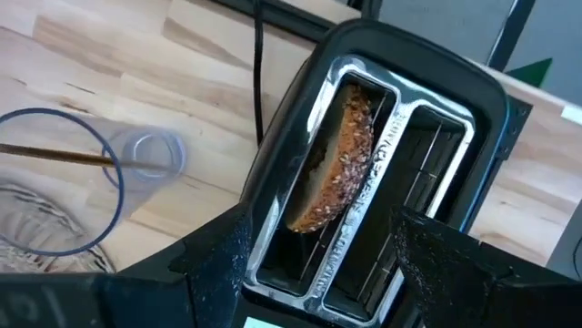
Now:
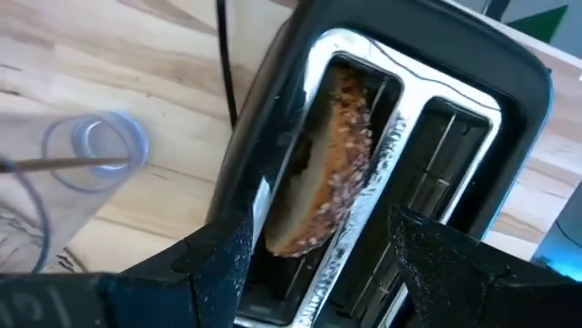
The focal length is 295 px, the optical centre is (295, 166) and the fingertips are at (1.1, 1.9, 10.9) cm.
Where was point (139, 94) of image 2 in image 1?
[182, 114]
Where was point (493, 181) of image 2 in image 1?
[468, 172]
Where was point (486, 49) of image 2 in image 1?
[456, 71]
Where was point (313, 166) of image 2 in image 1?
[328, 155]
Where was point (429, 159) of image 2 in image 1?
[422, 160]
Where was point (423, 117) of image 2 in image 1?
[415, 123]
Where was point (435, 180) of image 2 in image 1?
[427, 176]
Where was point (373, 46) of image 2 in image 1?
[375, 68]
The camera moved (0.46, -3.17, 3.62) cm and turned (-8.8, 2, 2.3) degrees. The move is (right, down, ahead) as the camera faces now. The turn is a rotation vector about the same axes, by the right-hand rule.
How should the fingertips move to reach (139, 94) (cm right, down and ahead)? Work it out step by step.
In image 1: (182, 114)
Lens distortion: small
With the camera's turn undone = (182, 114) rotated by (8.8, -2, -2.3) degrees = (162, 70)
Shift in y = 70 − 94 = -24 px
Pixels from centre = 70 − 166 = -96 px
Depth = (focal length × move down − pixels from centre × move ahead) / shift = (295 × (-3.17) − (-96) × 3.62) / (-24) = (-935.15 − (-347.52)) / (-24) = -587.63 / (-24) = 24.5 cm
Right of the camera = (x − centre x) × depth / focal length = (139 − 295) × 24.5 / 295 = -13.0 cm
Down from the camera = (y − centre y) × depth / focal length = (94 − 166) × 24.5 / 295 = -6.0 cm
From the fingertips = (right, down, depth) − fingertips = (-13.0, -6.0, 24.5) − (1.1, 1.9, 10.9) = (-14.1, -7.9, 13.6) cm
Would the fingertips close on that exact spot? no
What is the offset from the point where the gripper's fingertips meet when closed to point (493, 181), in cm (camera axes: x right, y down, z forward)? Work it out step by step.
In image 1: (468, 172)
Lens distortion: small
With the camera's turn undone = (468, 172) rotated by (8.8, -2, -2.3) degrees = (455, 120)
Shift in y = 120 − 181 = -61 px
Pixels from centre = 120 − 166 = -46 px
Depth = (focal length × move down − pixels from centre × move ahead) / shift = (295 × (-3.17) − (-46) × 3.62) / (-61) = (-935.15 − (-166.52)) / (-61) = -768.63 / (-61) = 12.6 cm
Right of the camera ≈ 8.6 cm
Down from the camera ≈ 0.7 cm
From the fingertips = (right, down, depth) − fingertips = (8.6, 0.7, 12.6) − (1.1, 1.9, 10.9) = (7.5, -1.2, 1.7) cm
Would the fingertips close on that exact spot? no
